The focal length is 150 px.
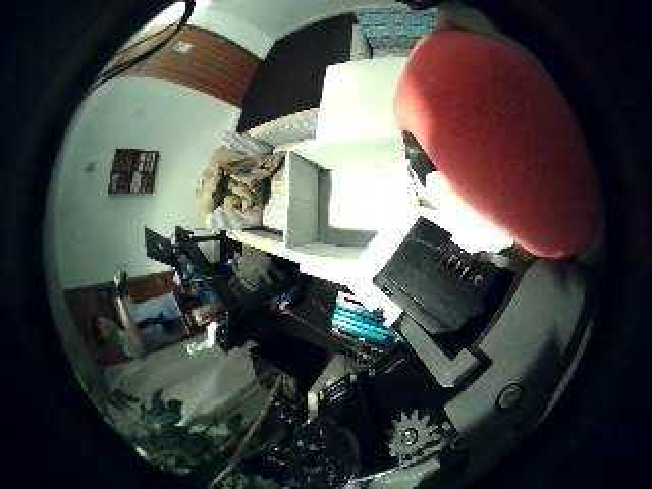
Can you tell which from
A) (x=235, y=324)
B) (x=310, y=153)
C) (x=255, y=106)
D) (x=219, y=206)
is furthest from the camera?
(x=255, y=106)

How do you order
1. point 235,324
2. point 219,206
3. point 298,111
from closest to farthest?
point 235,324
point 219,206
point 298,111

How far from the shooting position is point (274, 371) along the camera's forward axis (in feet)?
3.499

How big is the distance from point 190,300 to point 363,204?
126.4 centimetres

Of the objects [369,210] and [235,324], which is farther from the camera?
[235,324]

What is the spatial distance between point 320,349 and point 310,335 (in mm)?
193

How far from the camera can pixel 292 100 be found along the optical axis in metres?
1.402

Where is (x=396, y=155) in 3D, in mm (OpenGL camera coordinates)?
(160, 187, -293)

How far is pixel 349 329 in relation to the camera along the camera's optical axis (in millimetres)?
493

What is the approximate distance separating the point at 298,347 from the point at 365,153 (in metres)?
1.692

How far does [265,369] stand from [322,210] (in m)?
1.572

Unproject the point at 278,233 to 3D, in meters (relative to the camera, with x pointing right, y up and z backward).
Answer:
(-0.299, 0.047, -0.981)

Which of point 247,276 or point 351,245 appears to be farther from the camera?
point 247,276

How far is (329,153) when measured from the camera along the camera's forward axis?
0.315 m

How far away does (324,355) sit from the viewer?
4.339 ft

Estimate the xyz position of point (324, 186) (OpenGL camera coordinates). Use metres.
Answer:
(0.003, 0.156, -0.428)

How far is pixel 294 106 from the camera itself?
55.07 inches

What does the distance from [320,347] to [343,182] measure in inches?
61.23

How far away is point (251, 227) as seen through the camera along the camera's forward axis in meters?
0.993

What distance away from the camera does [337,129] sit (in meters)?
0.406

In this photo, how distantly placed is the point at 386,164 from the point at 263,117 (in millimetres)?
2162

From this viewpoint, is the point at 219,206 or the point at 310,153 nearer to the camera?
the point at 310,153

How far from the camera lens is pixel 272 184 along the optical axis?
0.975m
